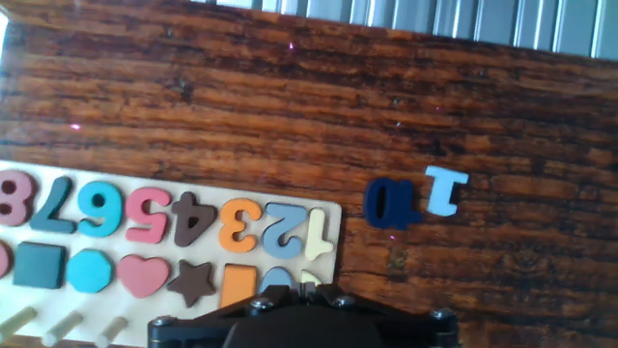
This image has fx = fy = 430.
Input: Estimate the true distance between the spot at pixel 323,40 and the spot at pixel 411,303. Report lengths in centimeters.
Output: Approximately 25.6cm
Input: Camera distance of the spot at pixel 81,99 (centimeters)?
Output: Approximately 37.9cm
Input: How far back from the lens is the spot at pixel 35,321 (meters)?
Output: Approximately 0.373m
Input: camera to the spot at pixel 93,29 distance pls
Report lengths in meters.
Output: Approximately 0.378m
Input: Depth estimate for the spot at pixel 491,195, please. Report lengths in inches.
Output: Approximately 16.3in
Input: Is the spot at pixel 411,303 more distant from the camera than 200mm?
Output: Yes
